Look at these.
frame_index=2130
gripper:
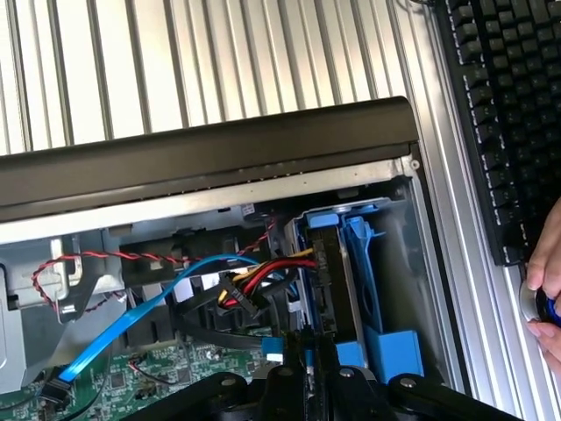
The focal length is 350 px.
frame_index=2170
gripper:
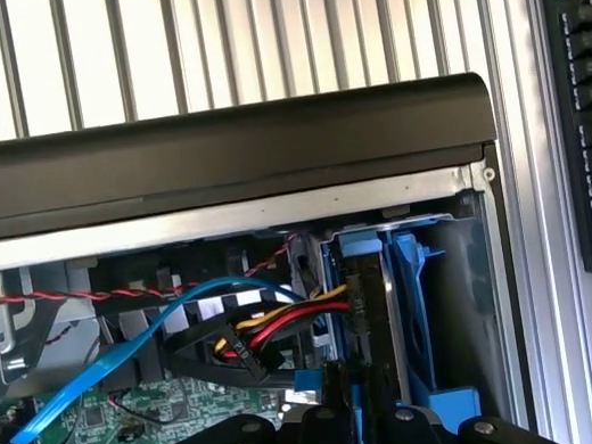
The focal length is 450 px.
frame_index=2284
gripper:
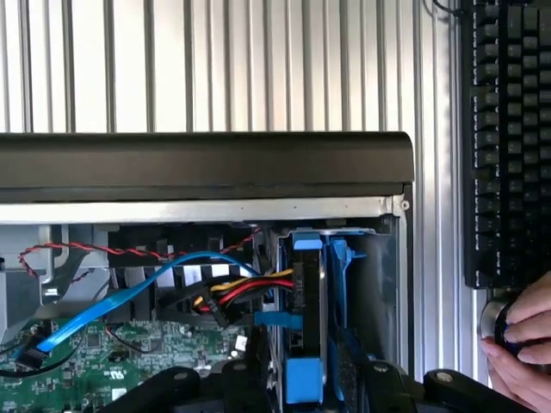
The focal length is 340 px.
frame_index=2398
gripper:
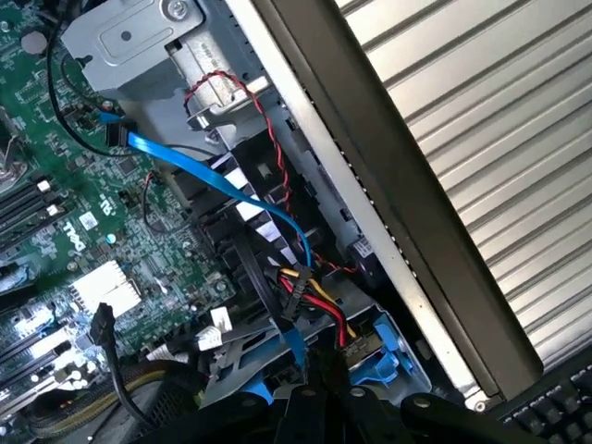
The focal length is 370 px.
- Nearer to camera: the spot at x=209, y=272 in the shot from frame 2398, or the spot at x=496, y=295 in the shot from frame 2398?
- The spot at x=496, y=295 in the shot from frame 2398.
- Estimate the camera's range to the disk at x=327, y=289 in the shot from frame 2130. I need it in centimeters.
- 19.4 cm.
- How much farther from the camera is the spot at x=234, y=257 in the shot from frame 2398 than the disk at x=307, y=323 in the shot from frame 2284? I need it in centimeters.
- 4.7 cm.
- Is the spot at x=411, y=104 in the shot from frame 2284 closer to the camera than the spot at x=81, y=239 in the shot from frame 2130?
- No.
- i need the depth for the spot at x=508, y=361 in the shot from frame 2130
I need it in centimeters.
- 35.2 cm.
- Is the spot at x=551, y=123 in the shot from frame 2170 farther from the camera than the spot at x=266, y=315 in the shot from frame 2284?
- Yes.
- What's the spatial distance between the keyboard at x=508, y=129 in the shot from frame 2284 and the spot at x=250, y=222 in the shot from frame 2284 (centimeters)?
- 29.5 cm.
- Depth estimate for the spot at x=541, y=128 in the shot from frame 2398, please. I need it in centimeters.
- 35.7 cm.
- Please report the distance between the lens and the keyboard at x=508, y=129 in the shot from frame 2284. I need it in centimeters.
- 33.3 cm.
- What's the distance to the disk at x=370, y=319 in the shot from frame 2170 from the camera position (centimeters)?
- 19.0 cm.
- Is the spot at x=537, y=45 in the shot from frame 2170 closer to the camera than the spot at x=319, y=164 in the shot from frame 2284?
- No.
